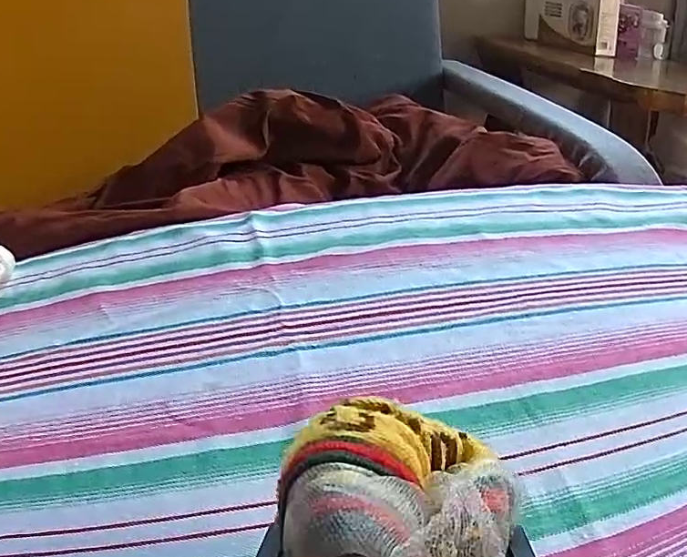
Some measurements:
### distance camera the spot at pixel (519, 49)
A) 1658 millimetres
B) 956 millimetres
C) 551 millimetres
B

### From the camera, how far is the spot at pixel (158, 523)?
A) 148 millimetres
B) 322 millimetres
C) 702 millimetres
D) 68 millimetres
A

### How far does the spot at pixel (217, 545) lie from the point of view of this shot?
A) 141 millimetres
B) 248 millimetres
A

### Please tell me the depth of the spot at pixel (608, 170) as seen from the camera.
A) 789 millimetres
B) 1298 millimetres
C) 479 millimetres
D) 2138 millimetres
C

